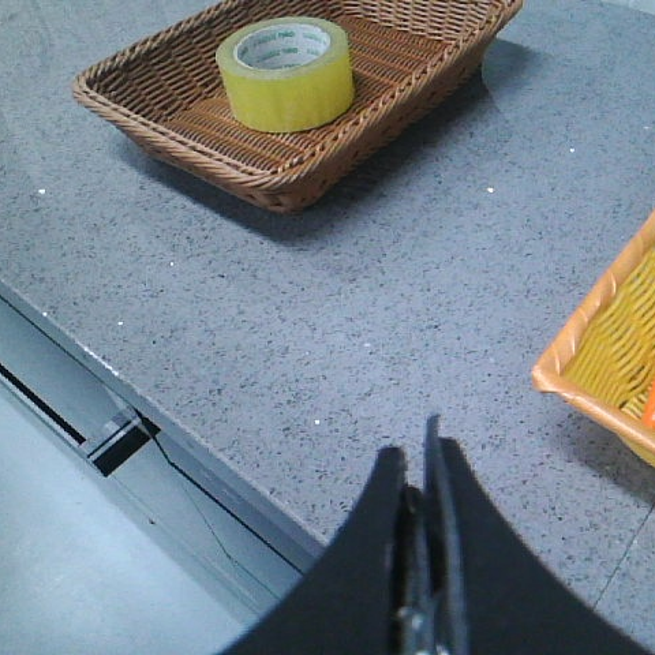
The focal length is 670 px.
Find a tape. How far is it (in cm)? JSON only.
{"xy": [292, 48], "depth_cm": 59.6}
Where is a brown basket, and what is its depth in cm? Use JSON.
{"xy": [158, 89], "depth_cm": 59.1}
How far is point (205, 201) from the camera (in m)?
0.537
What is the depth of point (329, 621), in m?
0.066
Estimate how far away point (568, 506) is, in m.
0.351
